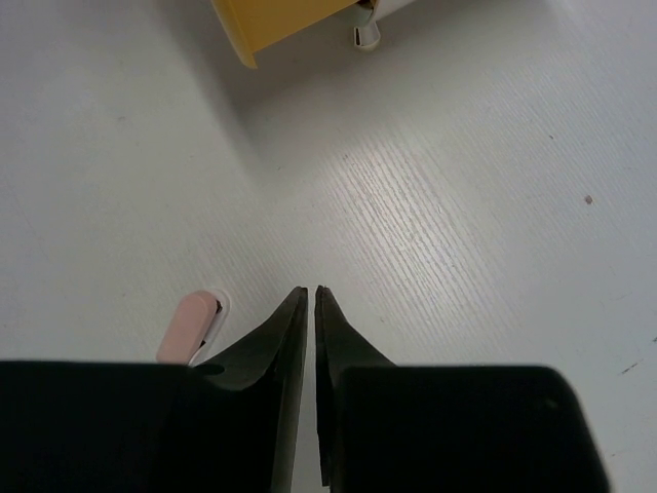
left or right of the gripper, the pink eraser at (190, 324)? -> left
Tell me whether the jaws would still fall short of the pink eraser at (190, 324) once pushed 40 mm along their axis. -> yes
